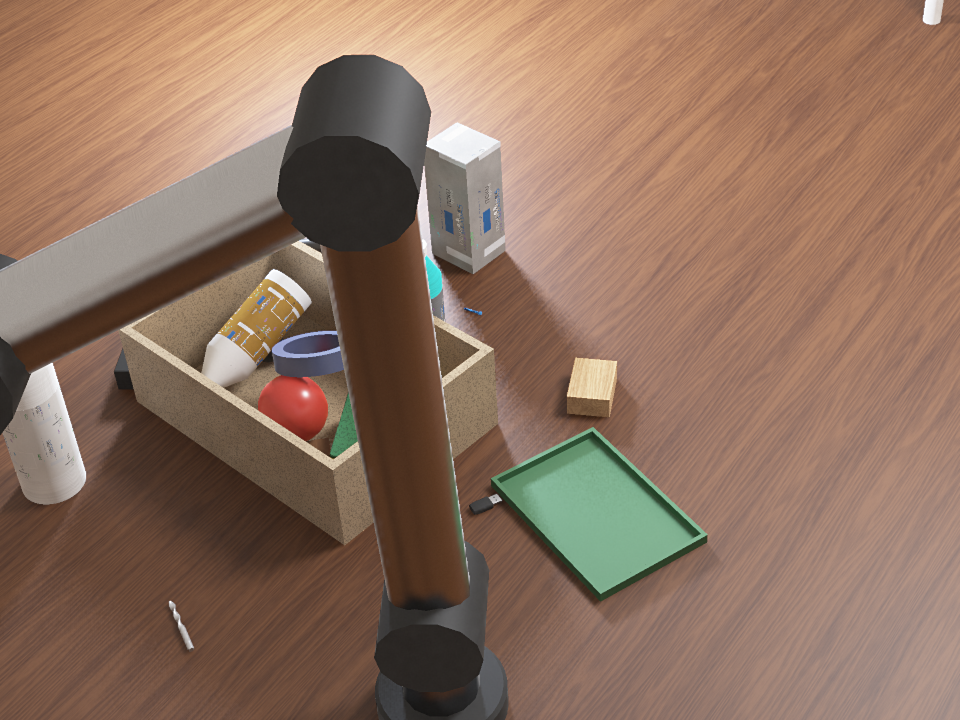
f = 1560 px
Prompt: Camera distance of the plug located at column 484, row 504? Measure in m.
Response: 1.79

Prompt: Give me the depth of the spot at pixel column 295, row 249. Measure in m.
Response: 2.00

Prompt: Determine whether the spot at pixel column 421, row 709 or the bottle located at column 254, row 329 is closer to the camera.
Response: spot at pixel column 421, row 709

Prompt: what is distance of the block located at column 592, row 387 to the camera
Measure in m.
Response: 1.90

